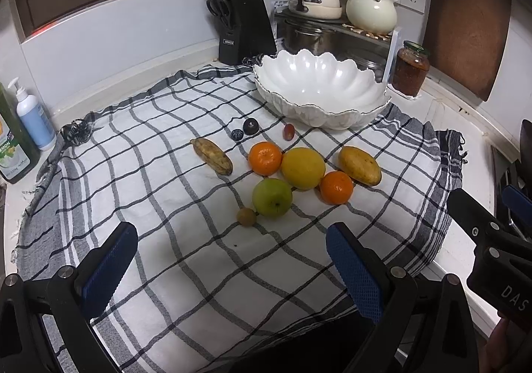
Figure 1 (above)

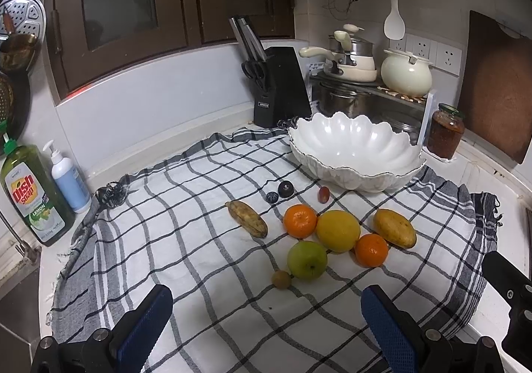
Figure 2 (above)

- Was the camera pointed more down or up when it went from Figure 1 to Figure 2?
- up
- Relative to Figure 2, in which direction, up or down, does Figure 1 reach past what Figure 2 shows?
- down
